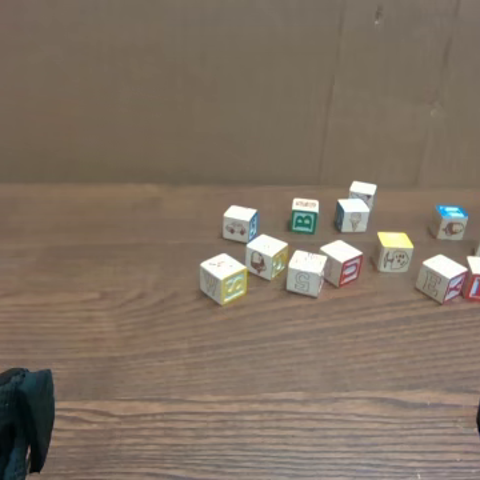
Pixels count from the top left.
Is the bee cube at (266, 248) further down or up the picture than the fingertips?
up
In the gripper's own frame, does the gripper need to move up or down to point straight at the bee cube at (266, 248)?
down
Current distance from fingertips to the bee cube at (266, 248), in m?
0.318 metres
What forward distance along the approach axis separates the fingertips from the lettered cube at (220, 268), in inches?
10.3 inches
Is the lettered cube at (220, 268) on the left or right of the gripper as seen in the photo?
left
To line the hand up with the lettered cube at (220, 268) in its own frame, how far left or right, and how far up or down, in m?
left: 0.027 metres, then down: 0.118 metres
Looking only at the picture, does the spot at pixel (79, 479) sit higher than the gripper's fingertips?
no
